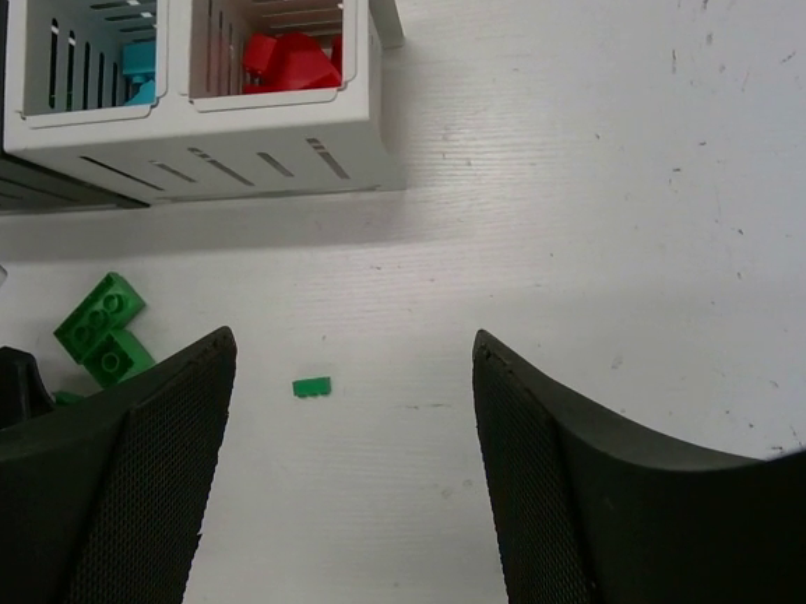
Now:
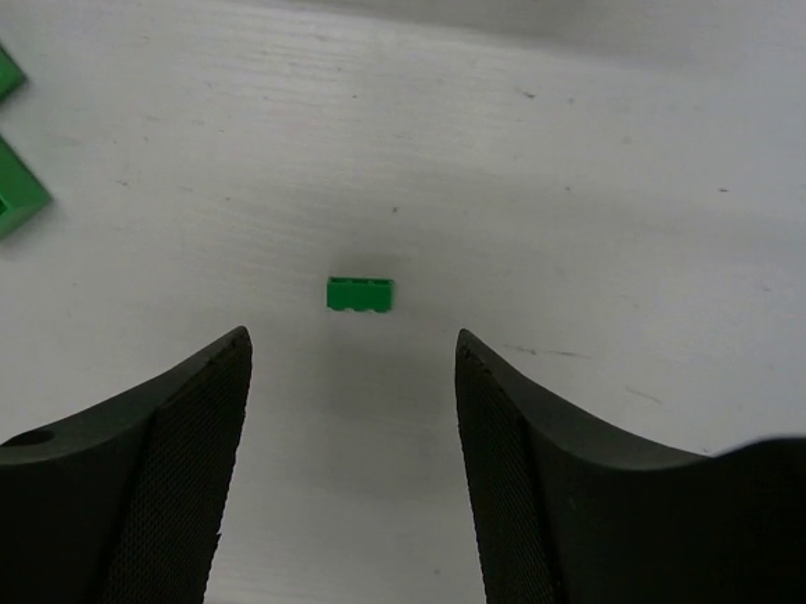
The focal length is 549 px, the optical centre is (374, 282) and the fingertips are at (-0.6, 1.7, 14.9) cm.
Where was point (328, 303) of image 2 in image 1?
[294, 394]
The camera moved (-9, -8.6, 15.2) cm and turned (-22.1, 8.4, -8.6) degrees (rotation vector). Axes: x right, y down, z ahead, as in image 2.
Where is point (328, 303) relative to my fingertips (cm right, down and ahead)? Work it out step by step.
In image 1: (294, 394)
Lens distortion: small
Without the rotation = (294, 394) rotated by (22.1, -8.4, 8.6) degrees = (208, 160)
Shift in y = 160 - 303 = -143 px
Pixels from centre = 160 - 282 = -122 px
Depth = (focal length * move down - pixels from centre * move ahead) / shift = (549 * (-8.6) - (-122) * 15.2) / (-143) = (-4721.4 - (-1854.4)) / (-143) = -2867 / (-143) = 20.0 cm
Right of the camera = (x - centre x) * depth / focal length = (328 - 374) * 20.0 / 549 = -1.7 cm
Down from the camera = (y - centre y) * depth / focal length = (303 - 282) * 20.0 / 549 = 0.8 cm
Offset = (right, down, depth) - fingertips = (-1.7, 0.8, 20.0) - (-0.6, 1.7, 14.9) = (-1.1, -0.9, 5.1) cm
Between the fingers? no
